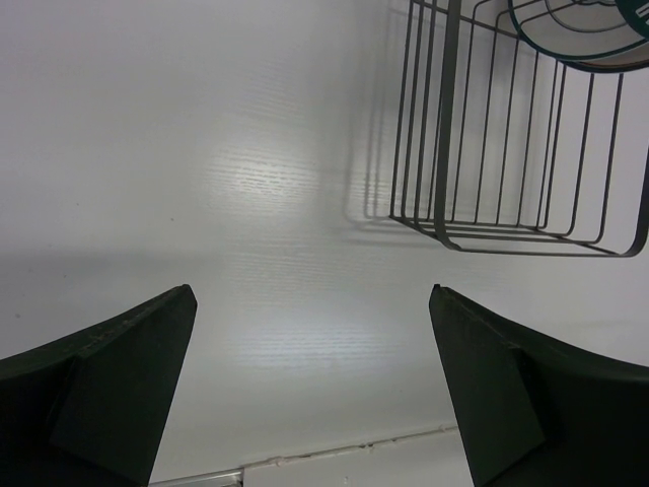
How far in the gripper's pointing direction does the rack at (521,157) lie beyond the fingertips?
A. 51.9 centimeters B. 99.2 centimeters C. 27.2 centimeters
C. 27.2 centimeters
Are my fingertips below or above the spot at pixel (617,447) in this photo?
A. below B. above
B. above
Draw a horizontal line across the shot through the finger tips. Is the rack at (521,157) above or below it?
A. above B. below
A. above
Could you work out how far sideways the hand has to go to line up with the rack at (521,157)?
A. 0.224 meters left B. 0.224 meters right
B. 0.224 meters right
